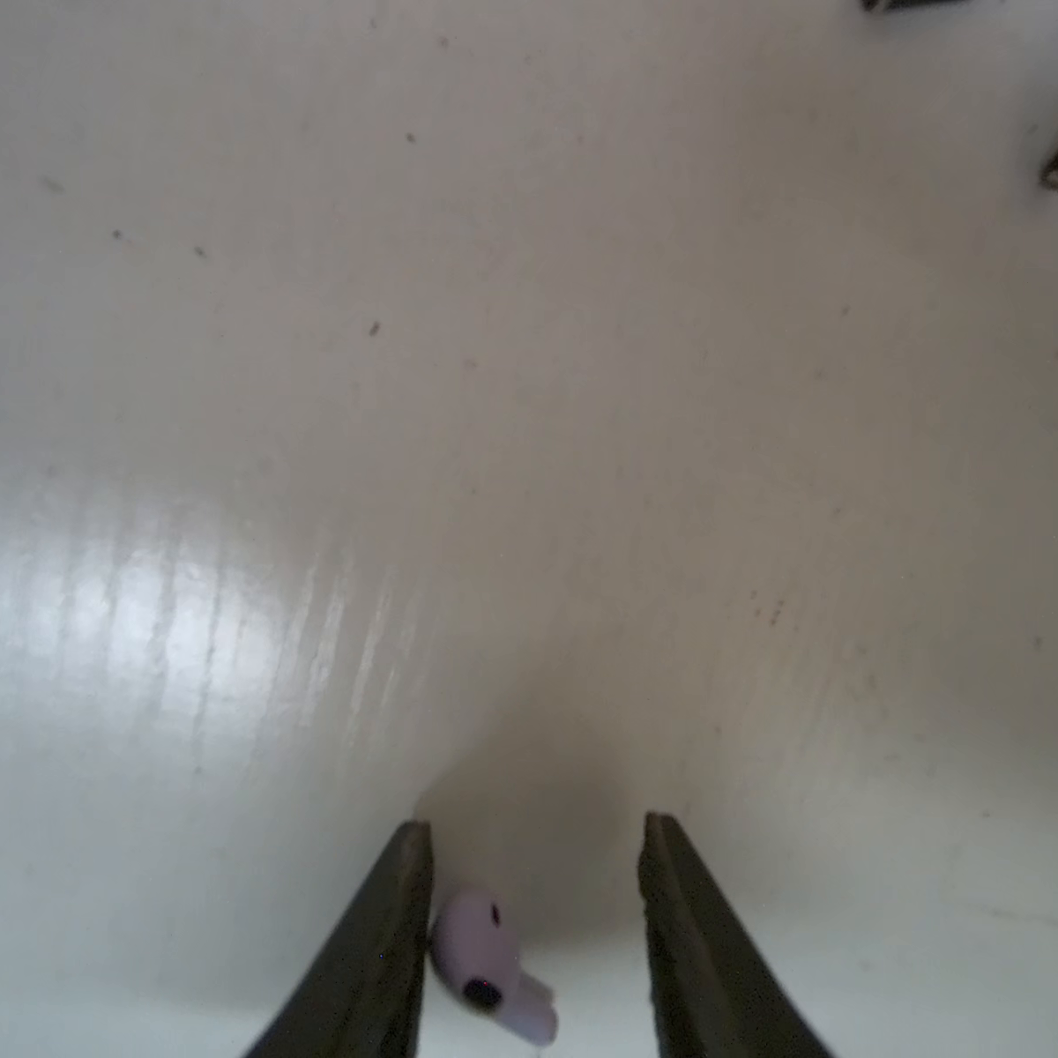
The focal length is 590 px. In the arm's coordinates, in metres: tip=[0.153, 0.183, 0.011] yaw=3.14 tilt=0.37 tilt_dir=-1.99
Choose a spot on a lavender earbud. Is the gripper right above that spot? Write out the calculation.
Lavender earbud: at (473, 945)
Going straight down, the gripper lands at: (525, 824)
Error right in the image ≈ -0.009 m
Error up in the image ≈ -0.014 m
Image right, in the arm's axes = (cos(yaw), sin(yaw)) = (cos(3.14), sin(3.14)) = (-1.000, 0.002)
Image up, in the arm's axes = (-sin(yaw), cos(yaw)) = (-0.002, -1.000)
Move = error right × image right + error up × image up = -0.009 × (-1.000, 0.002) + (-0.014) × (-0.002, -1.000) = (0.009, 0.014) m
New position = tip + move = (0.153, 0.183) + (0.009, 0.014) = (0.162, 0.197) m
Length of the move = √(0.009² + 0.014²) = 0.017 m
Lined up (within 0.02 m)? 0.017 < 0.02, so yes
